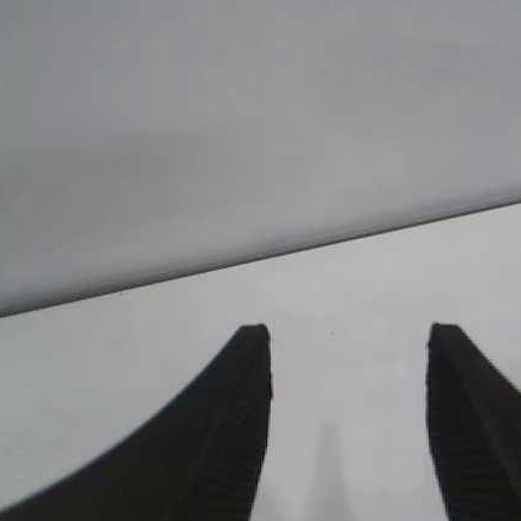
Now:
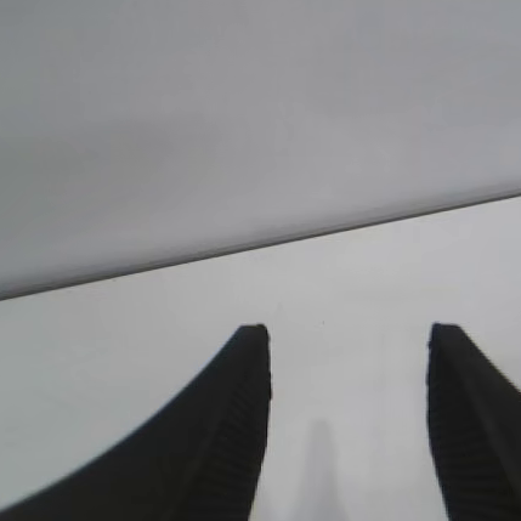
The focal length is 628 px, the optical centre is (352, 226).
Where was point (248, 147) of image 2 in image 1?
[250, 158]
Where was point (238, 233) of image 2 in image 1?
[243, 244]
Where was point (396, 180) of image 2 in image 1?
[397, 187]
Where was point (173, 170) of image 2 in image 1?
[177, 183]
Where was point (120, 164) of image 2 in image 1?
[126, 178]
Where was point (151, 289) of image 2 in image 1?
[158, 300]
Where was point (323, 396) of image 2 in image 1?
[329, 402]
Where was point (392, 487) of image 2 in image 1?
[400, 491]
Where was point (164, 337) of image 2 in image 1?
[172, 346]
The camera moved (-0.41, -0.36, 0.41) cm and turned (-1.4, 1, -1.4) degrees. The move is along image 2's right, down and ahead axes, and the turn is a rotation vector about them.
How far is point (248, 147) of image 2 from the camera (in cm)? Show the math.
Same point in image 1: (250, 158)
Lens distortion: small
Corrected for the turn = (250, 158) rotated by (1.4, -1, 1.4) degrees = (240, 140)
Disparity in x = 240 - 248 = -8 px, too small to triangulate
Depth by eye ≈ 26.8 cm
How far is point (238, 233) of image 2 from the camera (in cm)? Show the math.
Same point in image 1: (243, 244)
Lens distortion: small
Corrected for the turn = (243, 244) rotated by (1.4, -1, 1.4) degrees = (231, 226)
Disparity in x = 231 - 238 = -7 px, too small to triangulate
Depth by eye ≈ 31.2 cm
